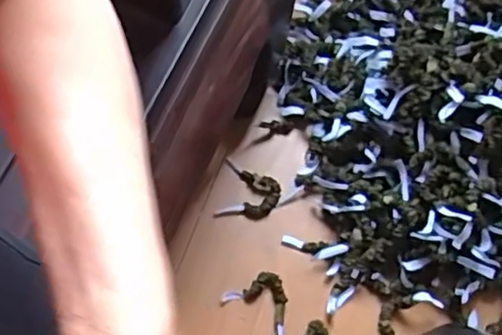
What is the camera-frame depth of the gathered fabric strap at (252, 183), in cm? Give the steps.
Edges: (214, 216), (281, 186)
Real span across the line of sight ~ 11.5 cm
Apparent span = sqrt((281 - 214)**2 + (216 - 186)**2) = 73 px
Focal length ~ 640 px
Depth = focal length * real span / apparent span = 640 * 11.5 / 73 = 100.8 cm
